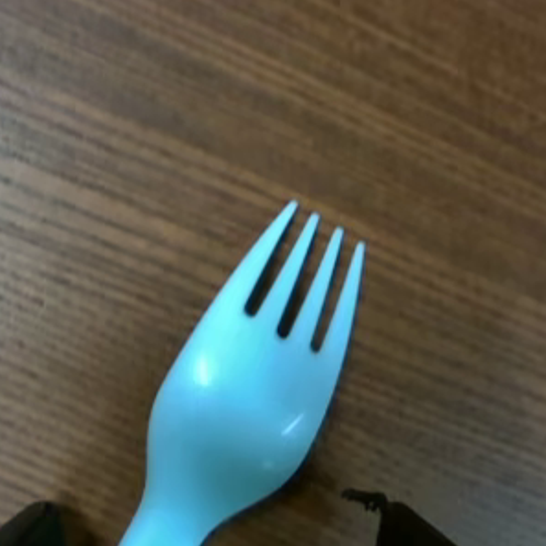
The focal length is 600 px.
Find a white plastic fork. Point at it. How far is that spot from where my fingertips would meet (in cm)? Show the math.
Where the fingertips would meet: at (217, 530), depth: about 9.5 cm
White plastic fork: at (249, 385), depth: about 10.1 cm
Forward = object depth - fingertip depth = 10.1 - 9.5 = 0.6 cm
Right of the fingertips: about 0.5 cm
Down from the fingertips: about -2.3 cm
Total distance = sqrt(forward^2 + right^2 + down^2) = sqrt(0.6^2 + 0.5^2 + (-2.3)^2) = 2.4 cm
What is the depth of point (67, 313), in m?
0.101
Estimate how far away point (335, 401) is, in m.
0.107
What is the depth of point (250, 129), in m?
0.106
